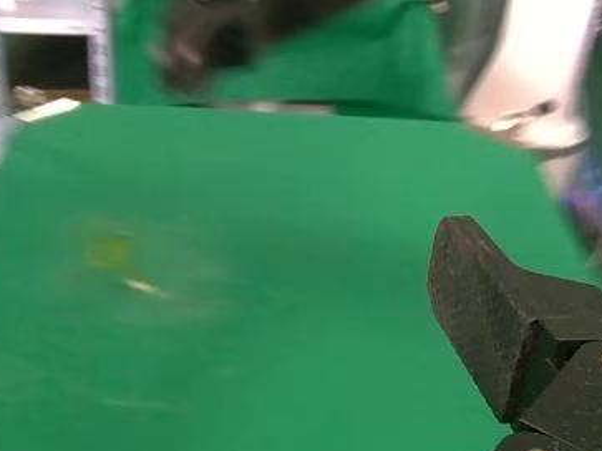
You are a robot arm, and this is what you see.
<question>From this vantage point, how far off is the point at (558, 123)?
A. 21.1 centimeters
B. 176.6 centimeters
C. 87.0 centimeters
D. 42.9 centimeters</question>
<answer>B.</answer>
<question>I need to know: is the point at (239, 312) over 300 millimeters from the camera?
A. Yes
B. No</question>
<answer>A.</answer>
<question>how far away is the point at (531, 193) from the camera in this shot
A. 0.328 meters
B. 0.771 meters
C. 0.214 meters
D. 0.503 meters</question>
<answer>B.</answer>
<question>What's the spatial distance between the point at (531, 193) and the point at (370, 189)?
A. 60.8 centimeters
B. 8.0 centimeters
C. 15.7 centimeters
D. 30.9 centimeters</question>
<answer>C.</answer>
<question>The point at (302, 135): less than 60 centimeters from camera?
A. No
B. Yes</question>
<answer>A.</answer>
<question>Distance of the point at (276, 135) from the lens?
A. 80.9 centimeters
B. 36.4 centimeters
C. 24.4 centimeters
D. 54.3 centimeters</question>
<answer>A.</answer>
